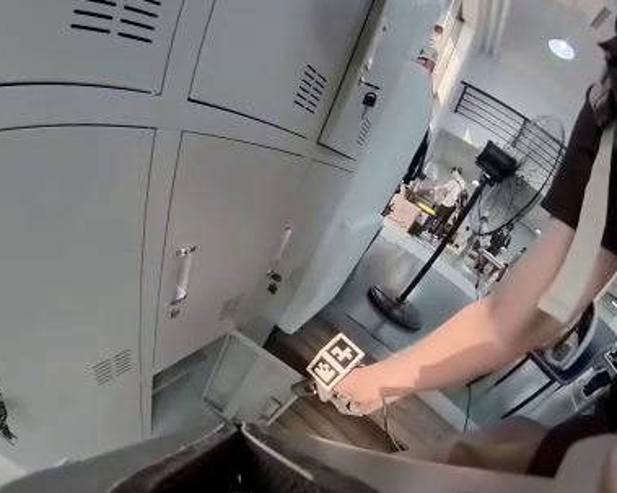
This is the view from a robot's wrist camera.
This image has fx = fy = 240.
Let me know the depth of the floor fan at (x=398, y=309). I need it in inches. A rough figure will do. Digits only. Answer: 63
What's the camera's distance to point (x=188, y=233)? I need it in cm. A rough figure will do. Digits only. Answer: 30
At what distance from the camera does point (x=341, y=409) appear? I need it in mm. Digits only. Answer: 464
